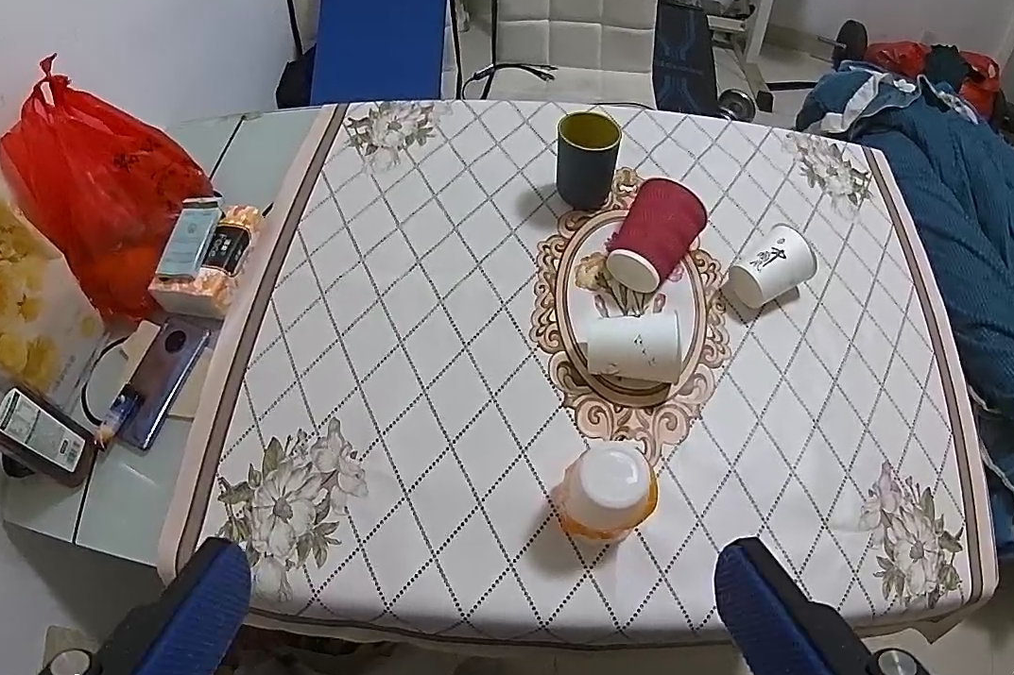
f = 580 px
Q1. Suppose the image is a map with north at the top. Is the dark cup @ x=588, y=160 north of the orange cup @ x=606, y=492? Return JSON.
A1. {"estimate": "yes"}

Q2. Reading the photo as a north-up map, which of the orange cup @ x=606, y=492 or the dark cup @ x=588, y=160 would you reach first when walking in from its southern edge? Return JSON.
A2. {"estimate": "the orange cup"}

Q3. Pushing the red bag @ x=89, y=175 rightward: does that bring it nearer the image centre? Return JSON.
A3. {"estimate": "yes"}

